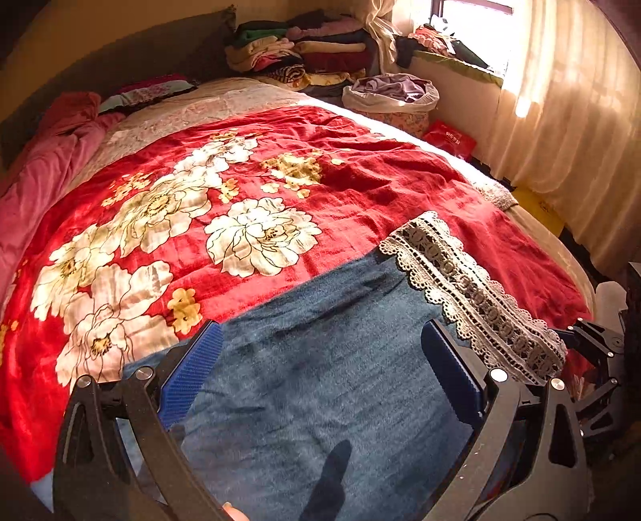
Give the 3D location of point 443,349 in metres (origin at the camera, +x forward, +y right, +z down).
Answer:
(0.085, 0.050, 0.038)

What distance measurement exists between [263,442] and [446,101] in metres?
1.75

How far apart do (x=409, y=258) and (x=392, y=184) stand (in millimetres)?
115

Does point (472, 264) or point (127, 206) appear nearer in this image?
point (472, 264)

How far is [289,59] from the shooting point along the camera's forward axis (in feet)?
3.76

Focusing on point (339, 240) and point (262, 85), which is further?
point (262, 85)

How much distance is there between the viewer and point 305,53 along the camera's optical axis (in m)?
1.15

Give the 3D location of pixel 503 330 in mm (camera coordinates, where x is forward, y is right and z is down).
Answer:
(154, 150, 61)

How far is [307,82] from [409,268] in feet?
4.92

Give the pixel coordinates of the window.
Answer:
(476, 12)

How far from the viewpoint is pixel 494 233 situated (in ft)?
0.80

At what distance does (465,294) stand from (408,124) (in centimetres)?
131.2

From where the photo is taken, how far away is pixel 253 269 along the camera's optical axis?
0.688 feet

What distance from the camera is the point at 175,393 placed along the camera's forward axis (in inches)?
2.52

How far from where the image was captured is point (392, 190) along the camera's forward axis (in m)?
0.26

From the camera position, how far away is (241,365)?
0.14 metres

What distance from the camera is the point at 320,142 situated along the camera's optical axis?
38.2cm

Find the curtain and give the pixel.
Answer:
[568,104]

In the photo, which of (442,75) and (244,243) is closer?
(244,243)
